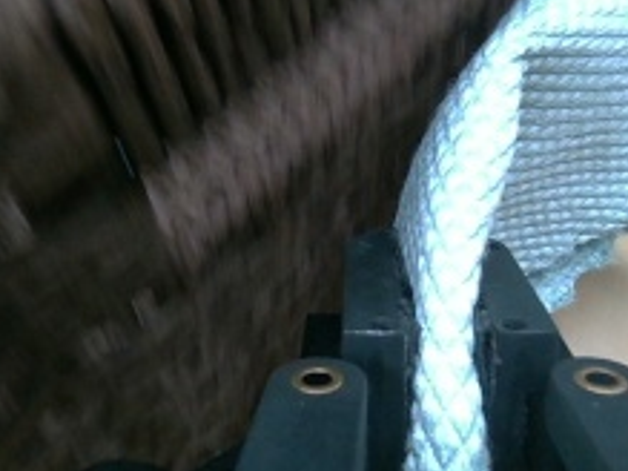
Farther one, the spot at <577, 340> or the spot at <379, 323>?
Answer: Of the pair the spot at <577, 340> and the spot at <379, 323>, the one farther out is the spot at <577, 340>.
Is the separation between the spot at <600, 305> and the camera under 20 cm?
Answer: Yes
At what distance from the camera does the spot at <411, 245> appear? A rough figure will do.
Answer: In camera coordinates, the spot at <411, 245> has a depth of 9 cm.
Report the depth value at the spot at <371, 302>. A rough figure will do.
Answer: The spot at <371, 302> lies at roughly 8 cm from the camera.
